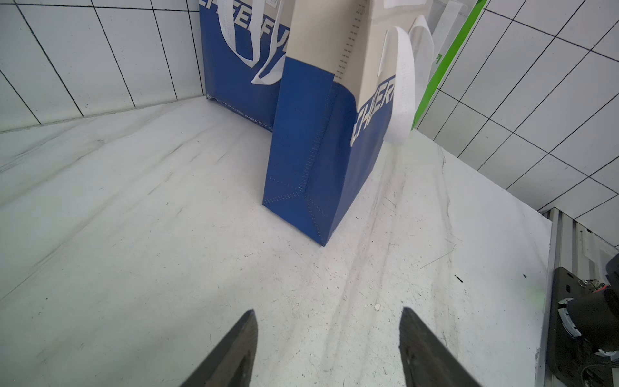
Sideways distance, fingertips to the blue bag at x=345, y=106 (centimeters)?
right: 2.1 cm

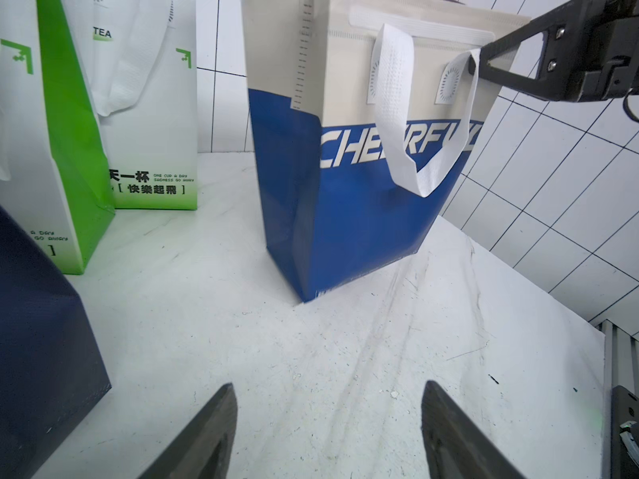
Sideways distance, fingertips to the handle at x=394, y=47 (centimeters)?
right: 5.0 cm

